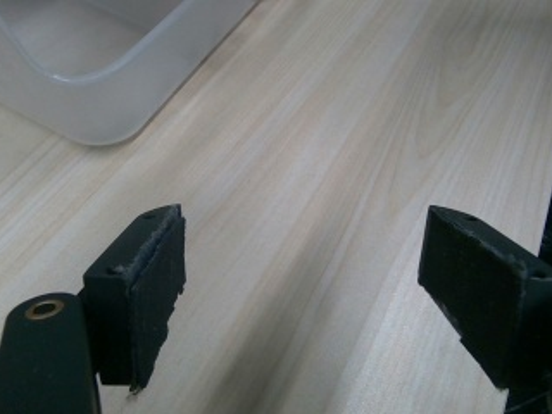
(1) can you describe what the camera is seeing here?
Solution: this is a close view of a pale wood-grain surface, with part of a clear-ish plastic container showing at one corner. two dark gripper fingers with worn, rough edges come in from the left and right sides. the surface between them is empty.
(2) Which would the camera see as farther away: pixel (200, 156) or pixel (76, 309)?
Solution: pixel (200, 156)
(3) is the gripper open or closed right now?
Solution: it's open, with the two fingers spread apart.
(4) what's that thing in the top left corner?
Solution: it's a translucent plastic container, only partly in view.
(5) Report the depth value at the translucent plastic container located at (102, 95).
Solution: 0.145 metres
